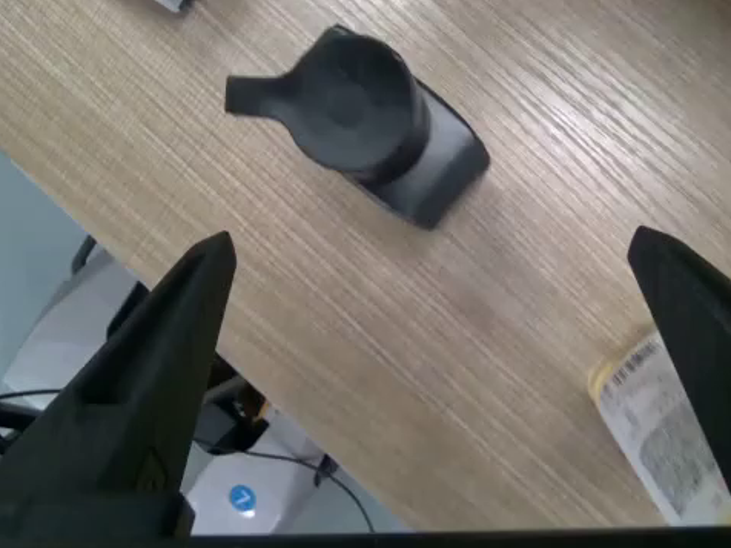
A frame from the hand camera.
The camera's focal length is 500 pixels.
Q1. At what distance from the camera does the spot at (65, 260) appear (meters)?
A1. Around 1.123m

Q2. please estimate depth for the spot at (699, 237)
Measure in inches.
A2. Around 8.8in

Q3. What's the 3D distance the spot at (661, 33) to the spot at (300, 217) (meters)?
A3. Around 0.188m

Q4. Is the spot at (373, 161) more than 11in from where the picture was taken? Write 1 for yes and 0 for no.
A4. 0

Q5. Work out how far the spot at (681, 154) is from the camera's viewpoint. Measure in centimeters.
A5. Around 22.2cm

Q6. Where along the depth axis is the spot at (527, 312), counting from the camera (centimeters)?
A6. Around 24.2cm

